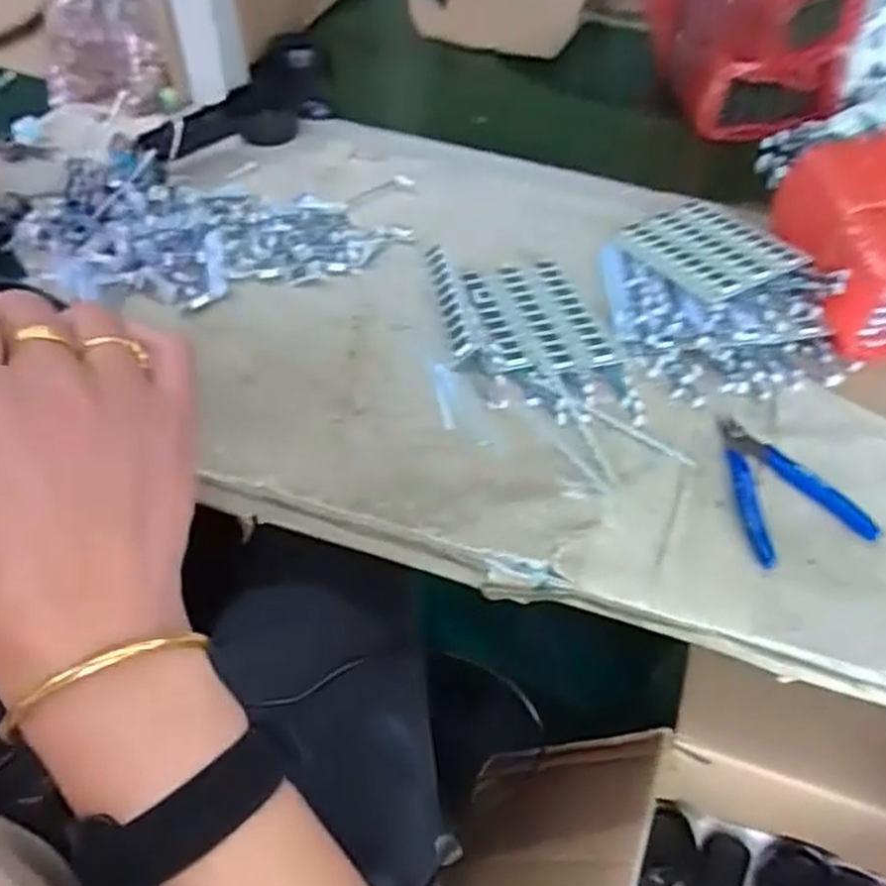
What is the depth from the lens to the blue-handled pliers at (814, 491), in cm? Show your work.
Edges: (730, 418), (770, 570)
True size parallel to the image plane ≈ 10.0 cm
Size in the image = √((770 − 730)² + (570 − 418)²) = 157 px
Focal length ≈ 800 px
Distance from the camera = focal length × true size / size in the image = 800 × 10.0 / 157 = 51.0 cm
